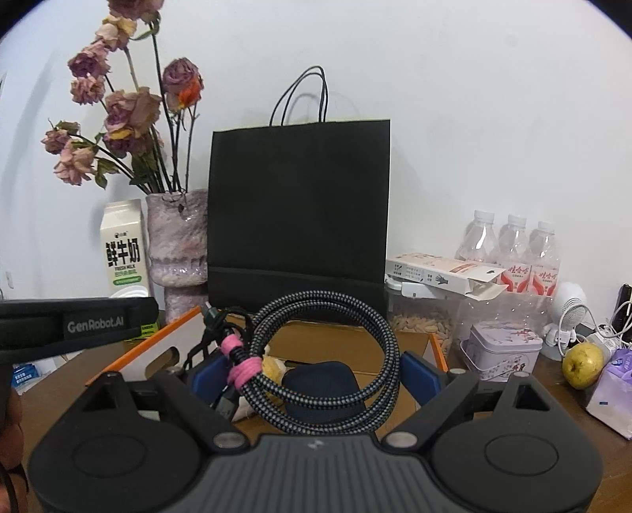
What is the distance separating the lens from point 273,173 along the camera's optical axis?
0.359 meters

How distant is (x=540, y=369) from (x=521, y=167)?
0.330 meters

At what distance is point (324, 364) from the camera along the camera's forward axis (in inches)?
11.20

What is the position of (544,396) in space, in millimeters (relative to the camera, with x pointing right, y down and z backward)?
(70, 34, -65)

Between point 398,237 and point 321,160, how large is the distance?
18.9cm

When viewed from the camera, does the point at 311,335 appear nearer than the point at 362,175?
No

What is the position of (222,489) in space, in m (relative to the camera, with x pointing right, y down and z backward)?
(-0.016, 0.036, -0.040)

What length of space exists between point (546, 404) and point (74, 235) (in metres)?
0.948

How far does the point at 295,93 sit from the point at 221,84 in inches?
5.88

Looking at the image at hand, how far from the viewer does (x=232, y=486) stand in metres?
0.041

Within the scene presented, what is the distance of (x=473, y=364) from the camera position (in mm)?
361

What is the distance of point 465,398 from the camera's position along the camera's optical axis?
0.237 ft

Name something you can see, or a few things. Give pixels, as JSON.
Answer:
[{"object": "coiled black-and-grey braided cable", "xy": [328, 363]}, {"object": "pink tie", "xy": [241, 365]}, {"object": "yellow-green pear", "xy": [584, 365]}]

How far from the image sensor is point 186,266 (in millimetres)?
416

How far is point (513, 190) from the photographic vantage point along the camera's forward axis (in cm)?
38.5

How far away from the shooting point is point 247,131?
0.353 metres

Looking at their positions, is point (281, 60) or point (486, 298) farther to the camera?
point (281, 60)

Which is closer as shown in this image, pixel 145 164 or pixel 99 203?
pixel 145 164
